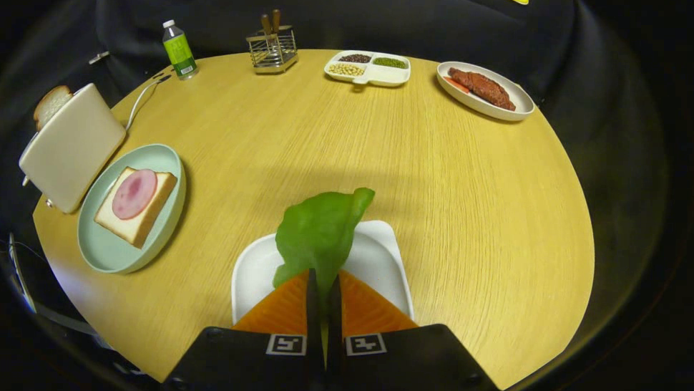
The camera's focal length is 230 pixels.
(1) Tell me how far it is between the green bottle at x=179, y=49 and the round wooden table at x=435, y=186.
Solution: 66.1 centimeters
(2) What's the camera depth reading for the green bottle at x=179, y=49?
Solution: 35.8 centimeters
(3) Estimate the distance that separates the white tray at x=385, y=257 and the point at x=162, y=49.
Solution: 106.7 centimeters
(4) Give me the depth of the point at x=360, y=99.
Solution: 33.9 centimeters
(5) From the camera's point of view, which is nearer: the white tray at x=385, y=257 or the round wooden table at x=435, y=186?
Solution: the white tray
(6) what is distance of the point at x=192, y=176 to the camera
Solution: 24.7 centimeters
